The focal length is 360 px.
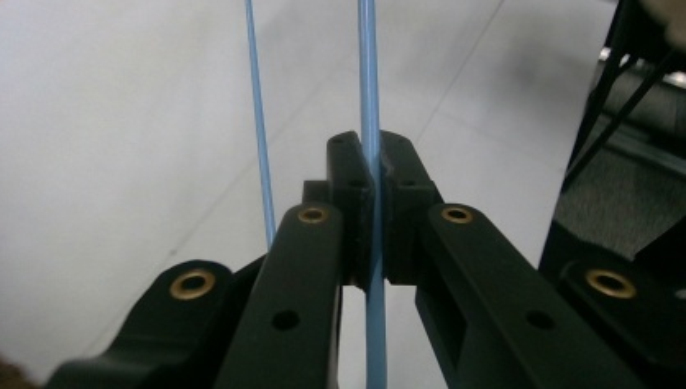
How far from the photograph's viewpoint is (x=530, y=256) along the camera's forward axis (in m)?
0.231

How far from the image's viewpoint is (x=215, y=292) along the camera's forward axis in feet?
0.200

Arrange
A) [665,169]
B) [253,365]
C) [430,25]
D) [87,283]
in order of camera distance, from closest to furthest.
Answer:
1. [253,365]
2. [87,283]
3. [430,25]
4. [665,169]

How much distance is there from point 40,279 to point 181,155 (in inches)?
4.27

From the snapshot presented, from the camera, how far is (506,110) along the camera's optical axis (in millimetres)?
293

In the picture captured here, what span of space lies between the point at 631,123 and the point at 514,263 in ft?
4.601

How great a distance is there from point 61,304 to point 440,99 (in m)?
0.292

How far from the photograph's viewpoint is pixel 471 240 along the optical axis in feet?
0.233

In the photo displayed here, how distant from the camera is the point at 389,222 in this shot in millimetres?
88

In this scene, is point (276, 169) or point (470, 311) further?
point (276, 169)

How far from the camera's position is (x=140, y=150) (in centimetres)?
25.0

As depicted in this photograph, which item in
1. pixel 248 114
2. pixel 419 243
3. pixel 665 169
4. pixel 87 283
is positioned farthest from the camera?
pixel 665 169

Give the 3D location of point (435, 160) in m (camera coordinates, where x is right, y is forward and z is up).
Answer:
(0.069, 0.264, 0.026)

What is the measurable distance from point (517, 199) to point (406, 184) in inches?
7.74

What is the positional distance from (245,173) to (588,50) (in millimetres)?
338

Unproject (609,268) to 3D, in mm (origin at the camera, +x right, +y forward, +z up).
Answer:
(48, 64, -13)

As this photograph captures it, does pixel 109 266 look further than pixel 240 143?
No

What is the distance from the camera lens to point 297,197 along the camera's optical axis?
24.0 centimetres

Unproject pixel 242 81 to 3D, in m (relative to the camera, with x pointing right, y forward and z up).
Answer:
(-0.082, 0.289, 0.092)

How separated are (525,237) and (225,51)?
0.912ft

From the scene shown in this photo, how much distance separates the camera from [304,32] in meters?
0.324

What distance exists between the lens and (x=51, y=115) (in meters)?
0.258
